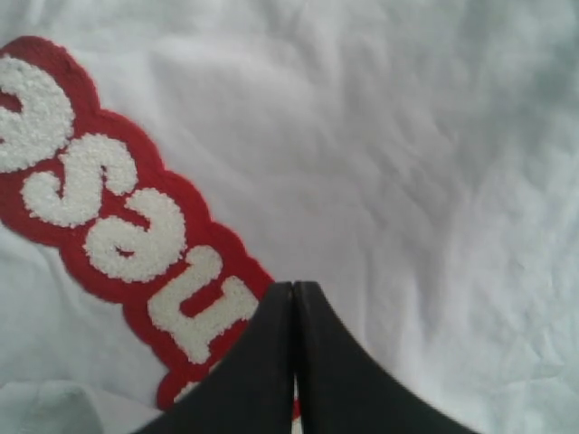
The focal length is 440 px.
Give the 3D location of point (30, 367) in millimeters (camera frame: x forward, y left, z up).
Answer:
(203, 116, -77)

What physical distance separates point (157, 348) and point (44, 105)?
0.391ft

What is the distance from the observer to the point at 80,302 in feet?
0.677

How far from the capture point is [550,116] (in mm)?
228

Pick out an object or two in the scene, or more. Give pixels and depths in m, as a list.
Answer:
- red-outlined lettering (118, 226): 0.203 m

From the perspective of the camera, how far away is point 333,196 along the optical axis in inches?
8.61

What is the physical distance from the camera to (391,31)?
21.0 centimetres

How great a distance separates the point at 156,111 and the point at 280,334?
5.62 inches

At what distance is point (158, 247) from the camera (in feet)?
0.672

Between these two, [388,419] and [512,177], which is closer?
[388,419]

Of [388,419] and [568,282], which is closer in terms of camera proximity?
[388,419]

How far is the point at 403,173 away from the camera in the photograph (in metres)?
0.222

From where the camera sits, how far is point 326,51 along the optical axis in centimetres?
20.7

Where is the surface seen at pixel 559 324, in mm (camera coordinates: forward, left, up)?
(246, -148, -69)

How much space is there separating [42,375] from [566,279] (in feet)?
0.875

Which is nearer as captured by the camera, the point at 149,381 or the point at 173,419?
the point at 173,419

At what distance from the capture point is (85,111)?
19.5 cm

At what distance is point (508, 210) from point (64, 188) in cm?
21.6
